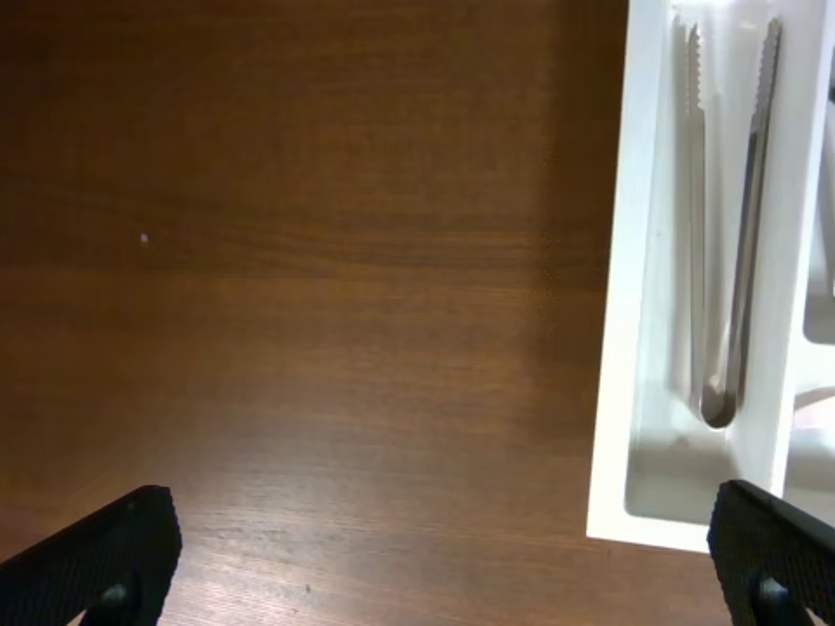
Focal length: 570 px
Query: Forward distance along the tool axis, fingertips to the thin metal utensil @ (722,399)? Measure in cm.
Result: ~20.8 centimeters.
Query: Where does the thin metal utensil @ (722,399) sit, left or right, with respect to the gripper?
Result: Right.
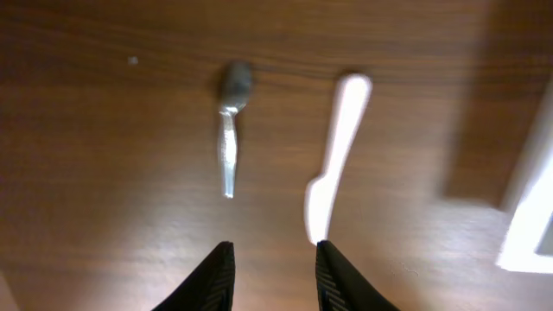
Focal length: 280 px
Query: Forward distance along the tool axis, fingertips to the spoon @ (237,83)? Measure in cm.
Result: ~17.4 centimeters.
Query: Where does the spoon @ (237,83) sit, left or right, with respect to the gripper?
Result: Left.
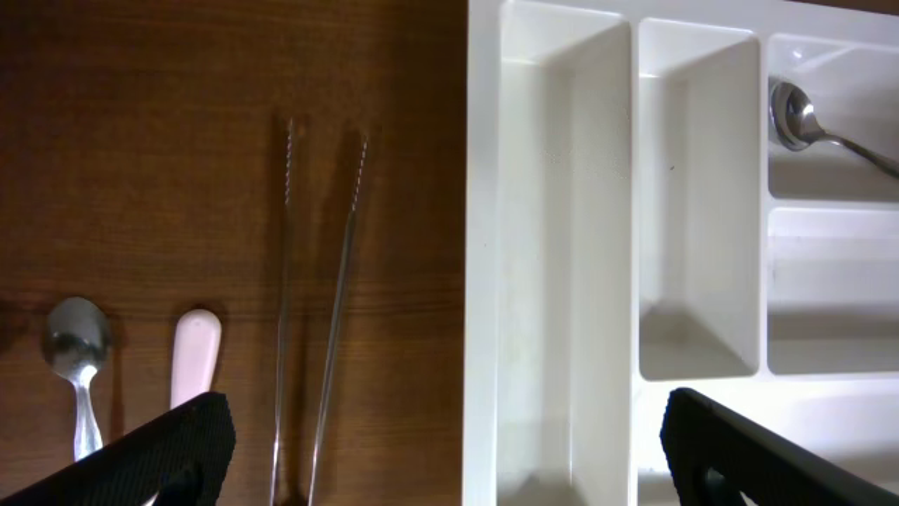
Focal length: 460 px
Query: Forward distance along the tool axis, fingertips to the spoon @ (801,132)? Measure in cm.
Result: ~23.2 centimeters.
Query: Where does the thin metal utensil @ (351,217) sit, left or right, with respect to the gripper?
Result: Left.
